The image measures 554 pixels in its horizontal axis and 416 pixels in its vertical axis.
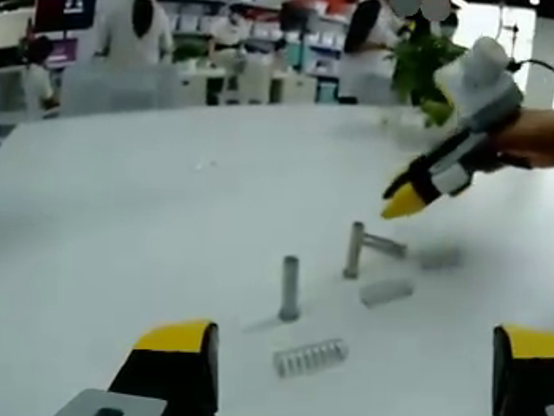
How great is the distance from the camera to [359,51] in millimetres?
1519

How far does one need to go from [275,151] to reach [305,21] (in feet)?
13.24

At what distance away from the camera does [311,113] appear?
48.96 inches

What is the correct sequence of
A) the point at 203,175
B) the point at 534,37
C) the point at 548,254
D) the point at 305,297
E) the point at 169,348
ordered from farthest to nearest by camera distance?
1. the point at 534,37
2. the point at 203,175
3. the point at 548,254
4. the point at 305,297
5. the point at 169,348

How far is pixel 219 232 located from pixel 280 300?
13.6 cm

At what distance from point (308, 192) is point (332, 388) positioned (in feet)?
1.15

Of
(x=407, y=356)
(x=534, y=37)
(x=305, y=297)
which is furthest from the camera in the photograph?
(x=534, y=37)

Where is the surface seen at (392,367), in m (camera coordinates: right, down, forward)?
(0.078, 0.121, 0.220)

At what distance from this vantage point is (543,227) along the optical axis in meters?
0.42

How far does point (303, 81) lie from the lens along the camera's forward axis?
332.9cm

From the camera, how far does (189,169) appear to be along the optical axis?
59.5 cm

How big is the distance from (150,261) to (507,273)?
394 mm

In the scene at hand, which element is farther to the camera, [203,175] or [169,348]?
[203,175]

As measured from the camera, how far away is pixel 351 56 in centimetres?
157.1

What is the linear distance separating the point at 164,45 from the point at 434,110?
2.23 m

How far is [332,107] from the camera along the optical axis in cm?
148.5

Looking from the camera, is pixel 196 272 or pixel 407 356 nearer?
pixel 407 356

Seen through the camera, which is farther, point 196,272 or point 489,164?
point 196,272

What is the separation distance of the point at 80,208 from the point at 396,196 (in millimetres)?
415

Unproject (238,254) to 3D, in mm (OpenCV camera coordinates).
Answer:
(-42, 50, 358)

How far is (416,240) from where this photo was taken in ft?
1.30

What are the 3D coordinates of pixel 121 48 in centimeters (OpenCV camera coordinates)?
(-122.2, -109.2, 210.4)

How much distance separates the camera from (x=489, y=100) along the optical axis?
0.24 metres
